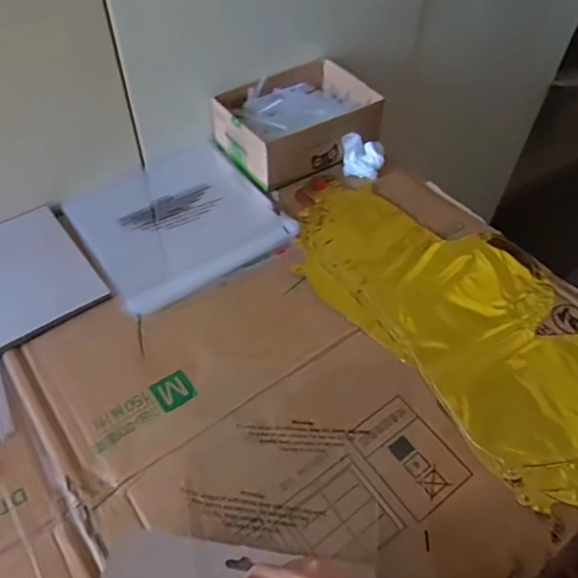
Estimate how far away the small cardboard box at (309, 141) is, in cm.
68.9
